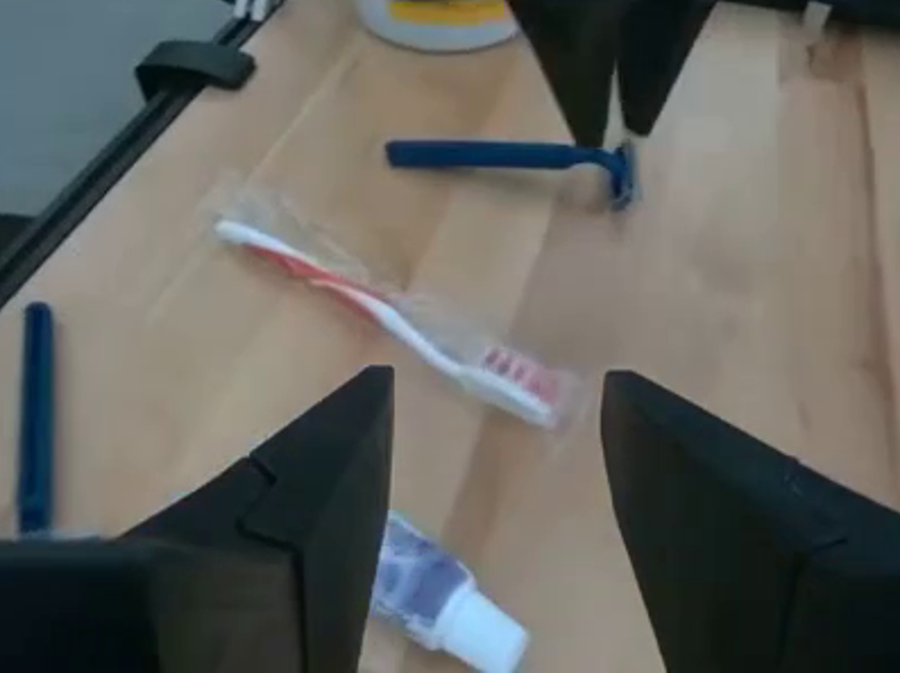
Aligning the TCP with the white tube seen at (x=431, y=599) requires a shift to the left.
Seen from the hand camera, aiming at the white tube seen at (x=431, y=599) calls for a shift down.
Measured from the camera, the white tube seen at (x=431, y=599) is 199 millimeters away.
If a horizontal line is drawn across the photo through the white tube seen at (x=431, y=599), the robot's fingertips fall above it.
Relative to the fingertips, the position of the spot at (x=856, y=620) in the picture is lower.
